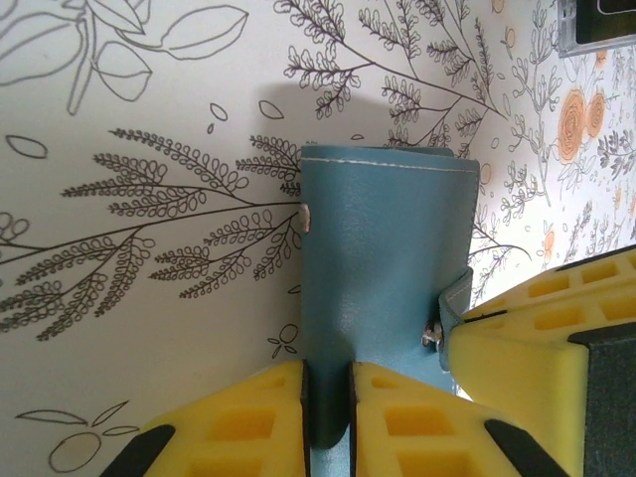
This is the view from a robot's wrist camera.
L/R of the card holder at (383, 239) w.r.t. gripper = Right.
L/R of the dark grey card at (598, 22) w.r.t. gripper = Right.
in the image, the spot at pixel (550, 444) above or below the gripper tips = Below.
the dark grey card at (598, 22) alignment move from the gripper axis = Right 125 millimetres, then up 84 millimetres.
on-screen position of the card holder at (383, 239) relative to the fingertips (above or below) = Above.
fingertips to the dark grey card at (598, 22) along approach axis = 134 millimetres.
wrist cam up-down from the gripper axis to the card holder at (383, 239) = Up 33 millimetres.
